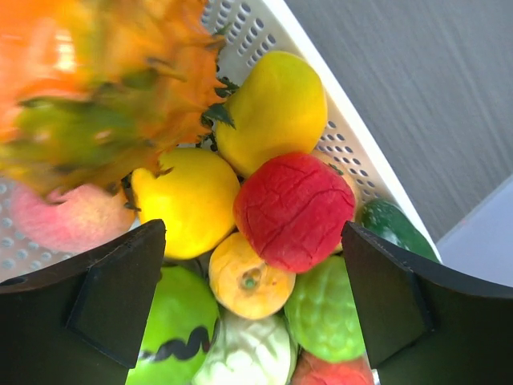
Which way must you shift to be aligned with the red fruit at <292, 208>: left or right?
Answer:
Right.
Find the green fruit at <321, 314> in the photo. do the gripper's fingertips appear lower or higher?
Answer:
Higher.
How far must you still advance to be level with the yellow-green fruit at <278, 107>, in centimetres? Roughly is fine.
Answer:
Around 7 cm.
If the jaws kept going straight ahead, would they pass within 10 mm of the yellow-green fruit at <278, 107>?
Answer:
No.
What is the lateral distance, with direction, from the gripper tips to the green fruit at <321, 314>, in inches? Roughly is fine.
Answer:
2 in right.
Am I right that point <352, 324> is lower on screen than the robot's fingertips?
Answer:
Yes.
